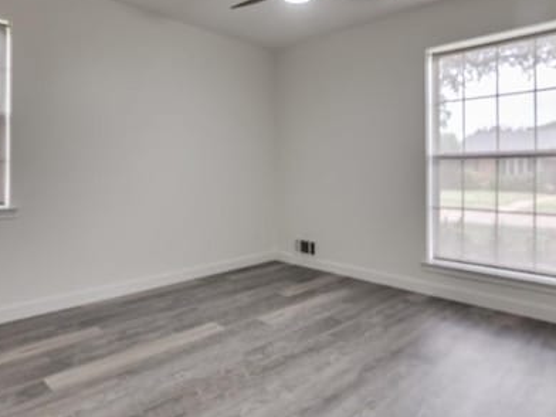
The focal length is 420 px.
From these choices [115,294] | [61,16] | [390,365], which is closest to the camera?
[390,365]

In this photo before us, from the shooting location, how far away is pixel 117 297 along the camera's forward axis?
3746 millimetres

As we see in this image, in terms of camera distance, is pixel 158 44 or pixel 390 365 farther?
pixel 158 44

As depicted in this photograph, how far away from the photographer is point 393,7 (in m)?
3.87

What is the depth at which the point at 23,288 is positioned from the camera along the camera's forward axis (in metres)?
3.16

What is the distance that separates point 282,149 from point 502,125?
240 centimetres

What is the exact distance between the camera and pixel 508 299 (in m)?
3.66

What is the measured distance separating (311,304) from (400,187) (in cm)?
145

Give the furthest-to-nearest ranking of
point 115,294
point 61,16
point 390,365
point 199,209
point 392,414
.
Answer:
point 199,209, point 115,294, point 61,16, point 390,365, point 392,414

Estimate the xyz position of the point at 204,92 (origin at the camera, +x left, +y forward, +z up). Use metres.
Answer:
(0.81, 4.40, 1.27)

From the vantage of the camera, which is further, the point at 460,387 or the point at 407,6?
the point at 407,6

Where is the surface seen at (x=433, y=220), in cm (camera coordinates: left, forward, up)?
(-144, 410, -9)

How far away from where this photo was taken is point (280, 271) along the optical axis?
4804mm

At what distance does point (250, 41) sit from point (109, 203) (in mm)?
2538

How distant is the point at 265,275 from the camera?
4614mm

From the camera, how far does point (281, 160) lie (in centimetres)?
522

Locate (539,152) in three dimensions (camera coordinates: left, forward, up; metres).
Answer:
(-2.02, 3.44, 0.46)

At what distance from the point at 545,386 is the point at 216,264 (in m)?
3.06

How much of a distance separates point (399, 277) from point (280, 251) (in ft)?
5.23

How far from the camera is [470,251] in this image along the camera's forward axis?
3921 mm

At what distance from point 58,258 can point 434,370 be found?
9.43ft

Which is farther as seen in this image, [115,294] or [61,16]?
[115,294]

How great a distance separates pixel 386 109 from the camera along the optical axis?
13.8 ft
